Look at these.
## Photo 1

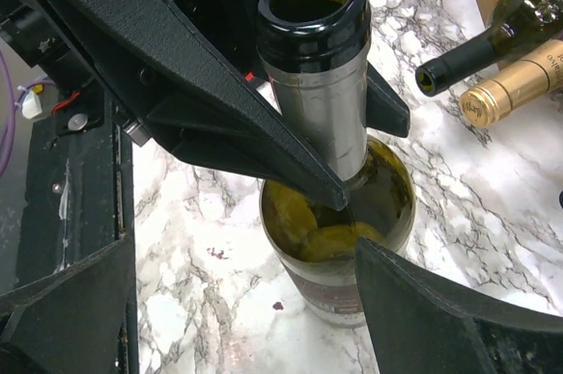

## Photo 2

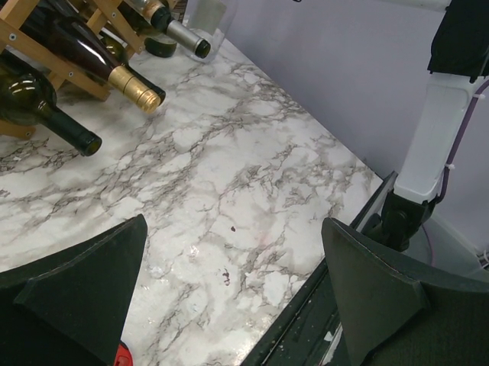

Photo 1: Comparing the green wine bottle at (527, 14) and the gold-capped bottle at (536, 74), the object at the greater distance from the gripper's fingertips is the green wine bottle.
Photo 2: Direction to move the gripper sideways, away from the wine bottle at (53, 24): right.
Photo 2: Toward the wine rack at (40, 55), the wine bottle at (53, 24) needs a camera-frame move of 1.5 cm left, 3.9 cm down and 0.3 cm back.
